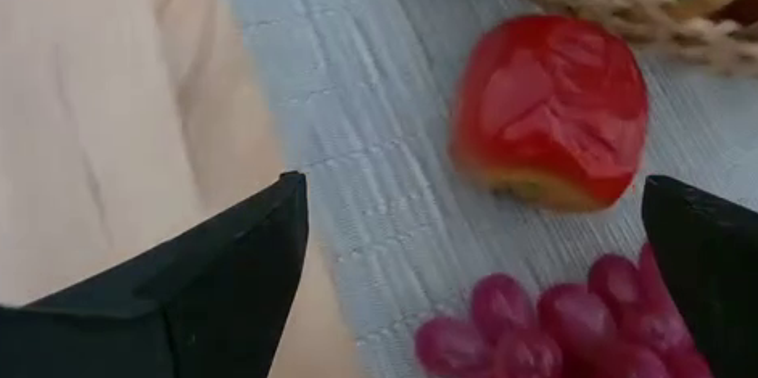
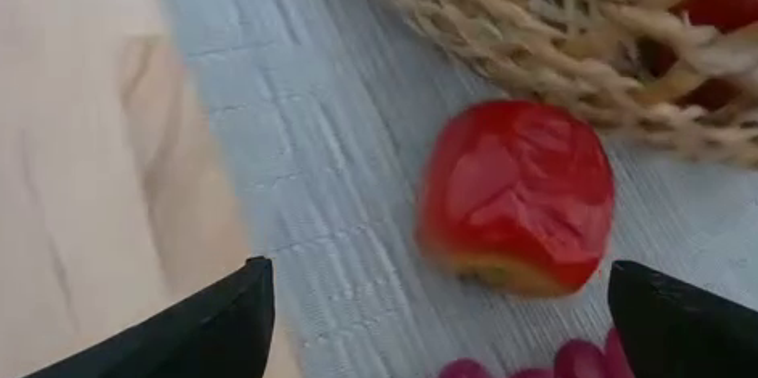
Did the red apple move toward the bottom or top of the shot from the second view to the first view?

top

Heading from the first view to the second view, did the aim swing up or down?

up

